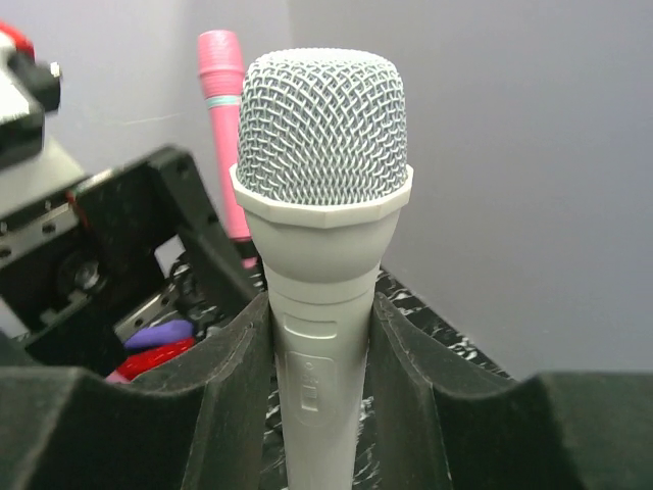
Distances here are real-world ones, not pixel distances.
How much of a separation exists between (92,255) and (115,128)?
0.620 meters

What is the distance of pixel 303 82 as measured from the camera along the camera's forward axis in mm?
80

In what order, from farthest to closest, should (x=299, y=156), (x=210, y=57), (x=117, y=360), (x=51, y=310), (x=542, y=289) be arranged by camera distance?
1. (x=542, y=289)
2. (x=210, y=57)
3. (x=117, y=360)
4. (x=51, y=310)
5. (x=299, y=156)

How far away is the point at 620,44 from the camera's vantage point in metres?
0.385

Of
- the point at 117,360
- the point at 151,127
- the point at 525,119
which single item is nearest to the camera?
the point at 117,360

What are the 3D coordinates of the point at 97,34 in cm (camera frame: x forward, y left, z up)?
(64.2, 37.3, 34.9)

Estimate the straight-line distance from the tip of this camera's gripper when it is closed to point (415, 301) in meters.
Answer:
0.681

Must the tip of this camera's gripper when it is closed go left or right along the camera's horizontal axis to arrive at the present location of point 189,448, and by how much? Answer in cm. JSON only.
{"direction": "left", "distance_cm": 1.9}

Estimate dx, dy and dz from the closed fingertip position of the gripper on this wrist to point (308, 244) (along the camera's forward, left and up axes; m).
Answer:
(-0.056, 0.003, 0.021)

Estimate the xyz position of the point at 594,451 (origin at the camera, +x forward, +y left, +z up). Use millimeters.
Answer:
(30, -21, -16)

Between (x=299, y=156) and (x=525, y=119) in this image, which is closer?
(x=299, y=156)

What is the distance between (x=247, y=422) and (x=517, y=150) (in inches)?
20.69

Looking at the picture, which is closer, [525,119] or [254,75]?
[254,75]

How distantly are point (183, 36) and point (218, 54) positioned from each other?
1.376 ft

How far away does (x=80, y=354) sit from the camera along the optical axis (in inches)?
8.24

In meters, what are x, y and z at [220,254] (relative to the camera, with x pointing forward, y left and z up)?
(0.224, 0.059, -0.003)

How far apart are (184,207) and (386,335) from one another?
0.151 meters

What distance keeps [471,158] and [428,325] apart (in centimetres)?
32.7

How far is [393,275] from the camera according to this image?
86.2 centimetres

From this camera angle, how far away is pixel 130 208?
0.209 metres

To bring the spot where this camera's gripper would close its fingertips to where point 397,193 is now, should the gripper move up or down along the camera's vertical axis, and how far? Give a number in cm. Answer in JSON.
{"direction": "up", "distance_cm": 3.3}

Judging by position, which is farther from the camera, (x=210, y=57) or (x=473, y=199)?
(x=473, y=199)

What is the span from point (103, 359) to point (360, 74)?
0.707ft

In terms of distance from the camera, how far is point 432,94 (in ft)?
1.951

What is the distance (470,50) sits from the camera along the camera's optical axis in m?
0.518

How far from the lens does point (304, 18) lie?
786mm

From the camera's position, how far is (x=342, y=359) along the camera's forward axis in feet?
0.406
